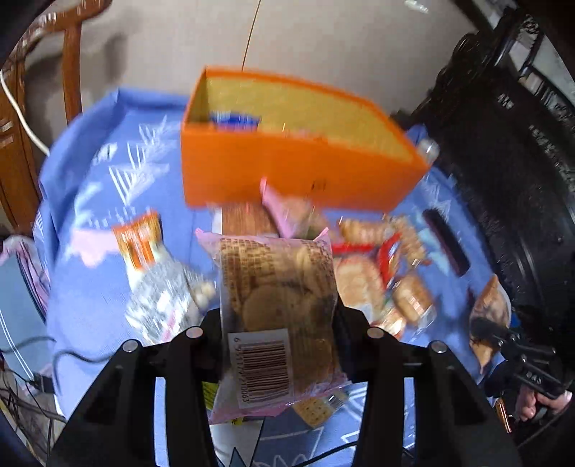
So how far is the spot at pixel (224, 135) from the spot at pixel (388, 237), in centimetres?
25.5 centimetres
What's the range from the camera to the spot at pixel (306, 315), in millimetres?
86 millimetres
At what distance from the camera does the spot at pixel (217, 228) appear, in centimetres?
22.9 centimetres
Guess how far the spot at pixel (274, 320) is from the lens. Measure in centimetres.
8.1 centimetres
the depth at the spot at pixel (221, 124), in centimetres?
31.0 centimetres
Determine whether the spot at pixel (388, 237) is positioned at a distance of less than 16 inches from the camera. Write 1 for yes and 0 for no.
1
